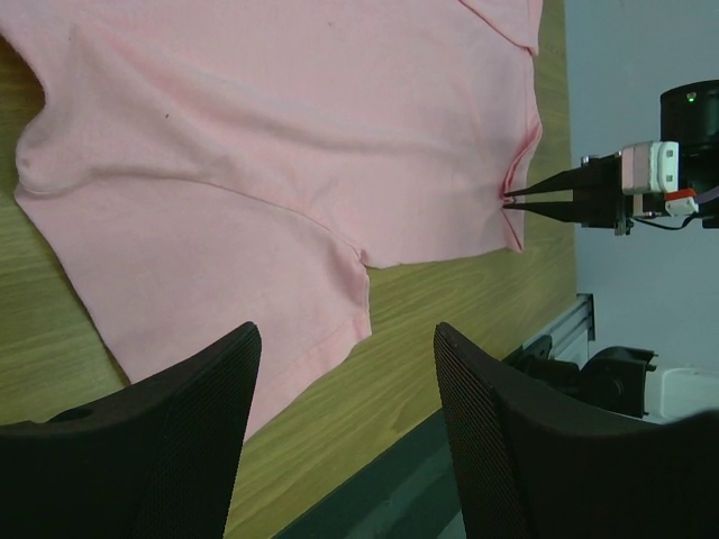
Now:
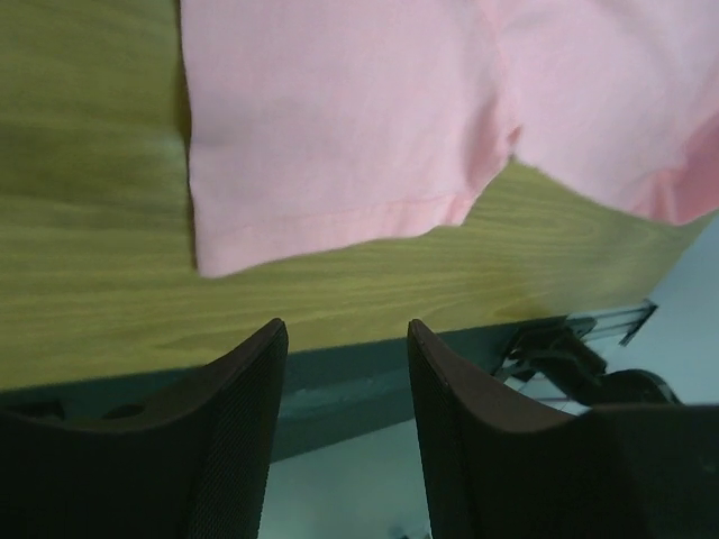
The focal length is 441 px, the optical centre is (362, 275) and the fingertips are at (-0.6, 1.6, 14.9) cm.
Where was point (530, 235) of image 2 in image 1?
[435, 307]
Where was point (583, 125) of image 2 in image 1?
[411, 220]
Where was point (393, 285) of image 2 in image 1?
[352, 409]
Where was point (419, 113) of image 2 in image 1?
[287, 284]
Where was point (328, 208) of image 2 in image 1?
[262, 382]
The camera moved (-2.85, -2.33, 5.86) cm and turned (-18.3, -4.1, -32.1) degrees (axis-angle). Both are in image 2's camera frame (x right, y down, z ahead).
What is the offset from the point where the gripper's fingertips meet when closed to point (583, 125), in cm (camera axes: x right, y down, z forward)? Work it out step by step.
In image 1: (411, 220)
Lens distortion: small
Without the rotation = (411, 220) rotated by (18.3, 4.1, 32.1) degrees = (512, 121)
Disparity in x = 512 - 583 = -71 px
Pixels from centre = 512 - 362 = 150 px
Depth = (focal length * move right - pixels from centre * move ahead) / disparity = (441 * (-2.85) - 150 * 5.86) / (-71) = (-1256.85 - 879) / (-71) = -2135.85 / (-71) = 30.1 cm
Right of the camera ≈ 15.2 cm
Down from the camera ≈ -10.4 cm
From the fingertips = (right, down, depth) - fingertips = (15.2, -10.4, 30.1) - (-0.6, 1.6, 14.9) = (15.8, -12.0, 15.2) cm
Would the fingertips close on that exact spot? no
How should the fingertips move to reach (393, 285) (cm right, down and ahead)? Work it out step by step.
In image 1: (352, 409)
Lens distortion: small
Without the rotation = (352, 409) rotated by (18.3, 4.1, 32.1) degrees = (353, 255)
Disparity in x = 353 - 393 = -40 px
Pixels from centre = 353 - 362 = -9 px
Depth = (focal length * move right - pixels from centre * move ahead) / disparity = (441 * (-2.85) - (-9) * 5.86) / (-40) = (-1256.85 - (-52.74)) / (-40) = -1204.11 / (-40) = 30.1 cm
Right of the camera = (x - centre x) * depth / focal length = (393 - 362) * 30.1 / 441 = 2.1 cm
Down from the camera = (y - centre y) * depth / focal length = (285 - 275) * 30.1 / 441 = 0.7 cm
From the fingertips = (right, down, depth) - fingertips = (2.1, 0.7, 30.1) - (-0.6, 1.6, 14.9) = (2.7, -0.9, 15.2) cm
Would the fingertips close on that exact spot? no
